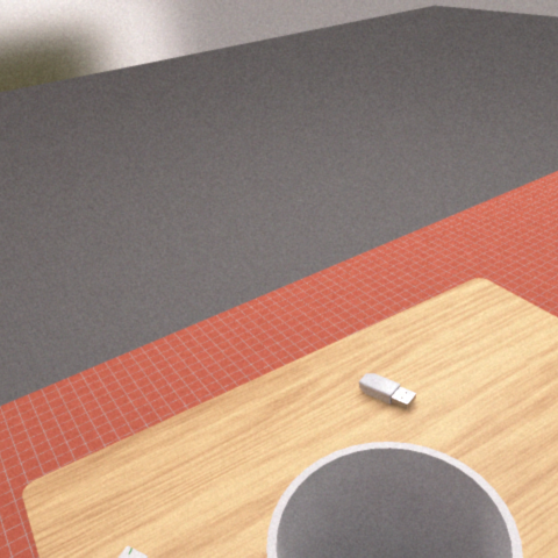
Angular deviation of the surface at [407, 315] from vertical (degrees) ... 88
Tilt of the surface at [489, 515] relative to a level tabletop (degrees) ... 90
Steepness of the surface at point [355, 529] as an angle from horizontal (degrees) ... 90
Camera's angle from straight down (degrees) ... 59
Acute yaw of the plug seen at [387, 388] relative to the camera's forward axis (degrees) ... 47
